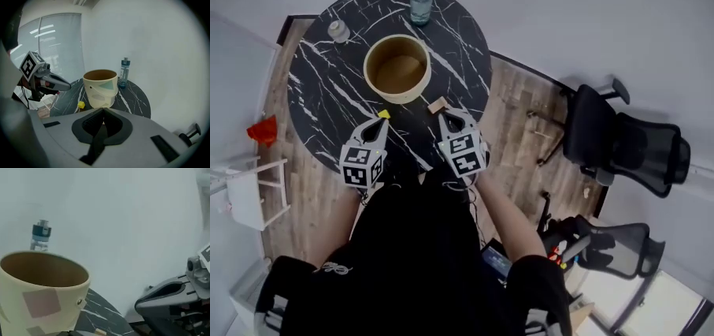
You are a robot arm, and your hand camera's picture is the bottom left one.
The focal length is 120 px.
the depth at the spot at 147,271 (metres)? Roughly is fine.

Approximately 1.20 m.

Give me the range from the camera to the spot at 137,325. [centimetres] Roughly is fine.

Approximately 146 cm.

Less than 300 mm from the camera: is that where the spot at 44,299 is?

Yes.

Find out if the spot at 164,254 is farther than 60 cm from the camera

Yes.

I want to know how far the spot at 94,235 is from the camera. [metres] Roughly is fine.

Approximately 0.81 m.

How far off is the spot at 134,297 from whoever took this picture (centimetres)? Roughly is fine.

Approximately 123 cm.

